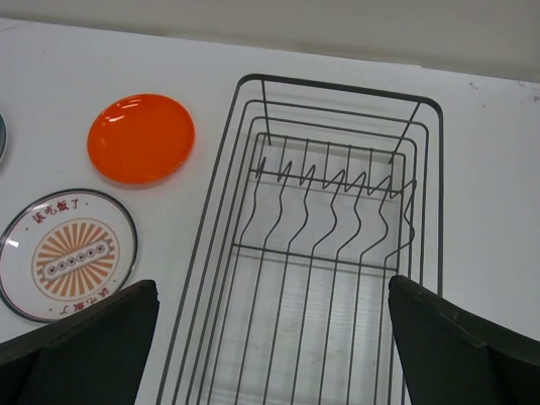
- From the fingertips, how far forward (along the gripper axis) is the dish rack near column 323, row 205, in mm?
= 298
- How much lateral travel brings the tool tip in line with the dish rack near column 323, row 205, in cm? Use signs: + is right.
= 6
